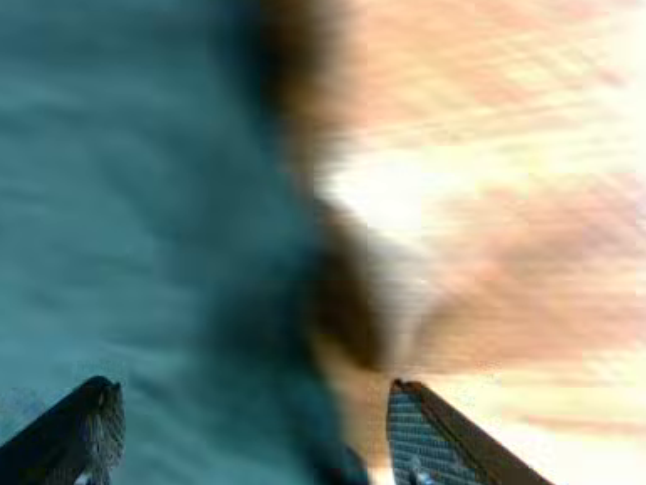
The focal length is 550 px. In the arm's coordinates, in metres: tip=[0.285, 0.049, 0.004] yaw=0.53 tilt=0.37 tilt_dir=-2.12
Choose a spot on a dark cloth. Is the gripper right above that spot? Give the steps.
Dark cloth: at (19, 224)
Where the gripper would land: (289, 316)
Offset right in the picture ≈ -0.074 m
Offset up in the picture ≈ 0.000 m
Picture right, in the arm's axes = (cos(yaw), sin(yaw)) = (cos(0.53), sin(0.53)) = (0.863, 0.506)
Picture up, in the arm's axes = (-sin(yaw), cos(yaw)) = (-0.506, 0.863)
Move = offset right · picture right + offset up · picture up = -0.074 · (0.863, 0.506) + 0.000 · (-0.506, 0.863) = (-0.064, -0.037) m
New position = tip + move = (0.285, 0.049) + (-0.064, -0.037) = (0.221, 0.012) m
Length of the move = √((-0.064)² + (-0.037)²) = 0.074 m
Lined up (within 0.02 m)? 0.074 ≥ 0.02, so no
